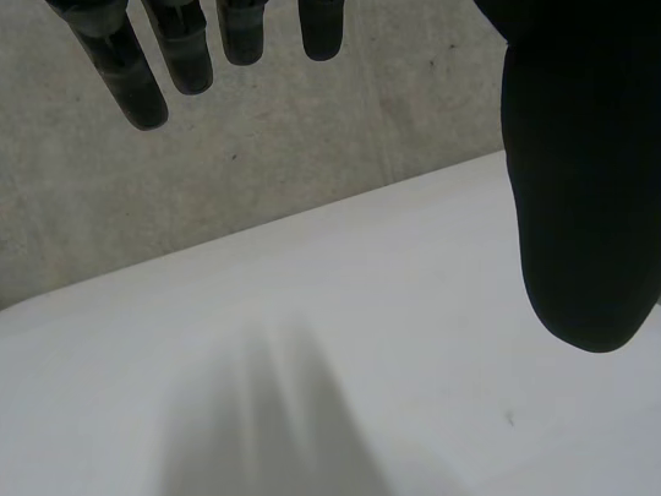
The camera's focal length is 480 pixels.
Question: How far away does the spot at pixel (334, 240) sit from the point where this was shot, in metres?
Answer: That's 0.525 m.

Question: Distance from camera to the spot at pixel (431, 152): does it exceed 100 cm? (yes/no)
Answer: no

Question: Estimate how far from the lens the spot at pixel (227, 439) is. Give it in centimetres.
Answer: Roughly 24.9 cm.

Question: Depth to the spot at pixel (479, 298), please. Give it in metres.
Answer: Looks like 0.320 m.

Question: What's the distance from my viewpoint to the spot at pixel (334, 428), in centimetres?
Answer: It's about 23.5 cm away.

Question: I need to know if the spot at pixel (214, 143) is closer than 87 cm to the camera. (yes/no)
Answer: yes

